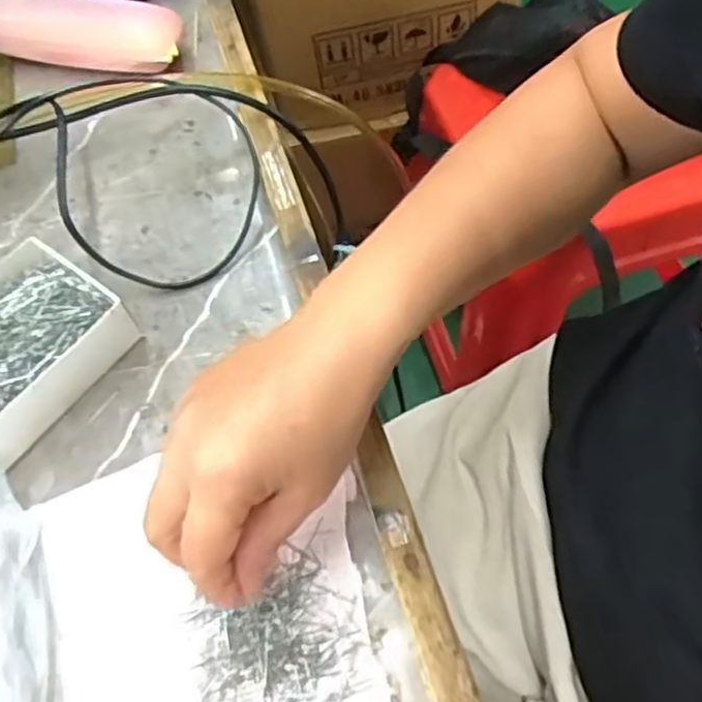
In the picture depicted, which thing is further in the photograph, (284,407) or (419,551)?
(419,551)

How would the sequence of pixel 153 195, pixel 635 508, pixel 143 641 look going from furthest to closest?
pixel 153 195, pixel 143 641, pixel 635 508

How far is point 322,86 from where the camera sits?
0.840 metres

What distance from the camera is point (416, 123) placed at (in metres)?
0.788

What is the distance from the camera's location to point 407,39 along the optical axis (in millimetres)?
809

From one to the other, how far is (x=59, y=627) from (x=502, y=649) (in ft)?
0.740

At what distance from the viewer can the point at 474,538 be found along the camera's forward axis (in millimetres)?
425

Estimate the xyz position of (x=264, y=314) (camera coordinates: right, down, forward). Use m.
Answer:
(-0.050, -0.023, 0.426)

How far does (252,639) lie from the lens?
0.340 m

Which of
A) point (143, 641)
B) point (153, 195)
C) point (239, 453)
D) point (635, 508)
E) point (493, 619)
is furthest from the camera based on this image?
point (153, 195)

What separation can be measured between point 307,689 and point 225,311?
0.202m

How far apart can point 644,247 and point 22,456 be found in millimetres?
559

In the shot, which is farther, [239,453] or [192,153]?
[192,153]

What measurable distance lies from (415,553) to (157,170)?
0.312 metres

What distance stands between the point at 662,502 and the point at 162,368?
0.267m

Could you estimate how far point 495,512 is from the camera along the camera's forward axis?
419 mm

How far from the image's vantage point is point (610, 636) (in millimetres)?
334

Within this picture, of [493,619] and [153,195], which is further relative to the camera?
[153,195]

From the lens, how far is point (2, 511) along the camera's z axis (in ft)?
1.165

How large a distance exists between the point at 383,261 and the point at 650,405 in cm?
13.8

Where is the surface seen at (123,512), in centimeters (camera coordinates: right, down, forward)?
(-11.2, 7.8, 37.9)

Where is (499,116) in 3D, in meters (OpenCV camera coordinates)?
(0.080, -0.126, 0.369)

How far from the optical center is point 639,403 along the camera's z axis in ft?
1.102
